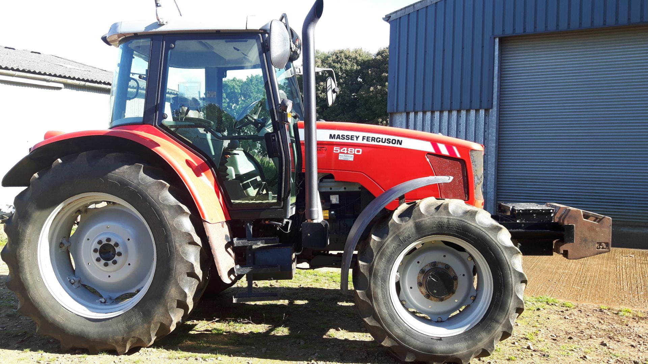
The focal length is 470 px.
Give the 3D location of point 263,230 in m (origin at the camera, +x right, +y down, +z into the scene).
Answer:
(-0.49, 0.39, 3.78)

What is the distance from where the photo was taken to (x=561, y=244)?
3.65 meters

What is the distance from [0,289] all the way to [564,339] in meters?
5.51

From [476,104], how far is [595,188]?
309 centimetres

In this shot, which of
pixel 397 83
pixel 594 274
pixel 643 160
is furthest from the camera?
pixel 397 83

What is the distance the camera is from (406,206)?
3.31 m

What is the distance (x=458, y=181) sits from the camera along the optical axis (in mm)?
3838

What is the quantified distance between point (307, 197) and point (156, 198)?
1.04 m

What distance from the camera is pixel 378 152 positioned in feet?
12.4

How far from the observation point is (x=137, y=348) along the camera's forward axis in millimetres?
3369

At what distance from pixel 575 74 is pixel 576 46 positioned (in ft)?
1.92

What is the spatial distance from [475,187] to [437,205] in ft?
2.65

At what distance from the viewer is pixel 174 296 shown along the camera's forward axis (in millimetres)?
3156

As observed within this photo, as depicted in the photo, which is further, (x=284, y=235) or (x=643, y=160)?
(x=643, y=160)

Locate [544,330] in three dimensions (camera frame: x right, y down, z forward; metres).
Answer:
(1.81, 1.22, 3.85)

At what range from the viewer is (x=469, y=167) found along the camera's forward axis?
3840mm

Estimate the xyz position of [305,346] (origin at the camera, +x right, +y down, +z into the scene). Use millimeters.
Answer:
(-138, 1217, 3459)

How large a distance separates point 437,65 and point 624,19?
147 inches

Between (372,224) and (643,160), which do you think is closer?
(372,224)

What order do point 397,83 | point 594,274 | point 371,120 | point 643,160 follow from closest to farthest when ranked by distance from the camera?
1. point 594,274
2. point 643,160
3. point 397,83
4. point 371,120

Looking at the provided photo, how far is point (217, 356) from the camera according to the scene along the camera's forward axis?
3285 millimetres

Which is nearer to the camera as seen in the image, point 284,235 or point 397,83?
point 284,235

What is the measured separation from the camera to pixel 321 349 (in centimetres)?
340
